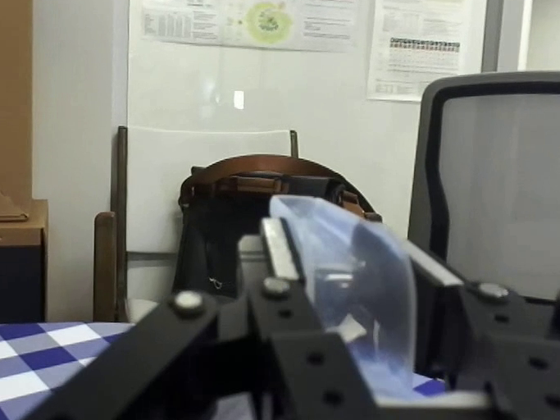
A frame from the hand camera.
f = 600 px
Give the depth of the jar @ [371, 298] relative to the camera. 14.7 cm
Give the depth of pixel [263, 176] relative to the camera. 131.6 cm
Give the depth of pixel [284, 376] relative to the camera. 9.6 cm
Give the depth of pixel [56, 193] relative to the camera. 145.7 cm
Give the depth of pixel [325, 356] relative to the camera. 10.0 cm
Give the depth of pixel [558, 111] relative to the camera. 122.5 cm
